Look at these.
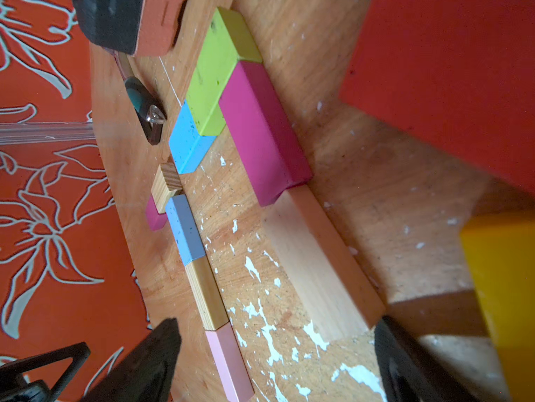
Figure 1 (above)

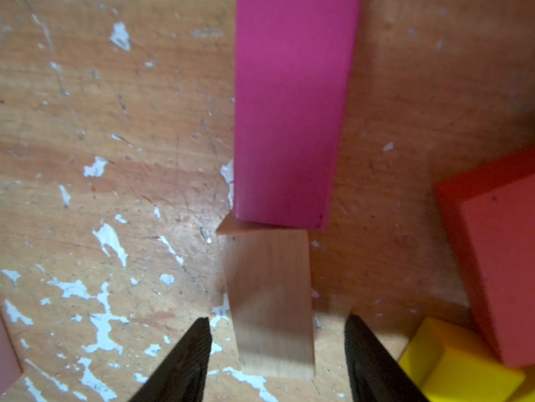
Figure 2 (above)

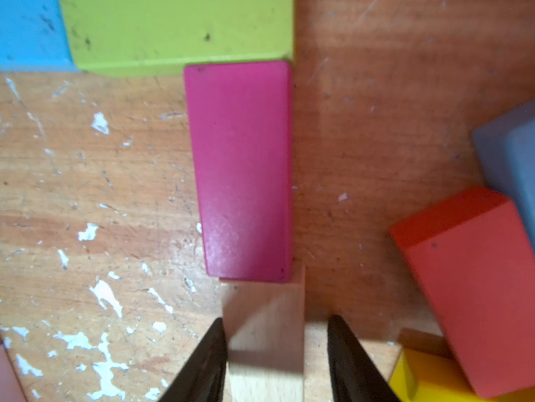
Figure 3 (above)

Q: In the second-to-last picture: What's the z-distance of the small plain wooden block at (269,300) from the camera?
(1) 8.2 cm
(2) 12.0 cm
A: (1) 8.2 cm
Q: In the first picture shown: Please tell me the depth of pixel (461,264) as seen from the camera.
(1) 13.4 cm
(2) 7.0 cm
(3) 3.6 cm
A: (2) 7.0 cm
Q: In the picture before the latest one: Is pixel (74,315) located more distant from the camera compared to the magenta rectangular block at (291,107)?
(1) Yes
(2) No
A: (1) Yes
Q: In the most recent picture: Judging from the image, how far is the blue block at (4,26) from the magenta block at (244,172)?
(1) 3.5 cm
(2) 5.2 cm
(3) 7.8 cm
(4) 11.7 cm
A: (3) 7.8 cm
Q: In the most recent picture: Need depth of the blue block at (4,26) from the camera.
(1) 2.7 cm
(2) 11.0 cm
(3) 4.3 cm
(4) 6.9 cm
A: (4) 6.9 cm
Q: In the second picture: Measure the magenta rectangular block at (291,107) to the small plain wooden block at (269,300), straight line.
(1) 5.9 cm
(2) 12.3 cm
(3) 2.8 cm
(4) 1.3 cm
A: (1) 5.9 cm
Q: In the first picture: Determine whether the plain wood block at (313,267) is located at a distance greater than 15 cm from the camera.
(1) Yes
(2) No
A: (2) No
